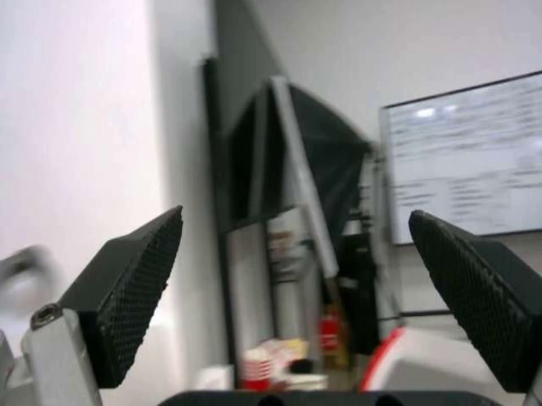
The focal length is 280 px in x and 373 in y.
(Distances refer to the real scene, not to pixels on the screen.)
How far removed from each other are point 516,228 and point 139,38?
2.57 meters

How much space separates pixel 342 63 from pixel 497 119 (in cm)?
120.3

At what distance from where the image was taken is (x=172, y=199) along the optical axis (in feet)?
2.50

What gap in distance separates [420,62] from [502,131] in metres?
0.70

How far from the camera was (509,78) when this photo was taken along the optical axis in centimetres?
200.1

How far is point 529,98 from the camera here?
1971 millimetres

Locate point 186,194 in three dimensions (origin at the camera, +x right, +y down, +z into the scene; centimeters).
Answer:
(-25.4, -2.1, 82.1)

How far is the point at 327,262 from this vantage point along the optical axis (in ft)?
3.70

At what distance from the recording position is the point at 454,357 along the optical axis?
349 millimetres

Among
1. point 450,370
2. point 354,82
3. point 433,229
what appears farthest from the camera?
point 354,82

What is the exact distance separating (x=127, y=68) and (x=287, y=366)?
1008mm

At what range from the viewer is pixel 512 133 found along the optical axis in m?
1.99

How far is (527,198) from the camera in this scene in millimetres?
1980

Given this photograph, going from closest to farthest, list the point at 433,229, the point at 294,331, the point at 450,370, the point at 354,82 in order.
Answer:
the point at 433,229
the point at 450,370
the point at 294,331
the point at 354,82

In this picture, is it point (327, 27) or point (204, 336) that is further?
point (327, 27)

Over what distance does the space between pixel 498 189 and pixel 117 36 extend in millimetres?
2486

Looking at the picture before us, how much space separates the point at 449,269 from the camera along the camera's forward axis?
0.09 meters

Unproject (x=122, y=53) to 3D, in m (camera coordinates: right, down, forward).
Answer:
(-0.396, -0.302, 0.724)

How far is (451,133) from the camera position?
6.820ft

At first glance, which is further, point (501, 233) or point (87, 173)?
point (501, 233)

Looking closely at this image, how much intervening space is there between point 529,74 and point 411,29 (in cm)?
85.0

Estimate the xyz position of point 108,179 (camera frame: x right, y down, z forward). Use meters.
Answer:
(-0.465, -0.052, 0.776)

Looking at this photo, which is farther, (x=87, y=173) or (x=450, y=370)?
(x=87, y=173)
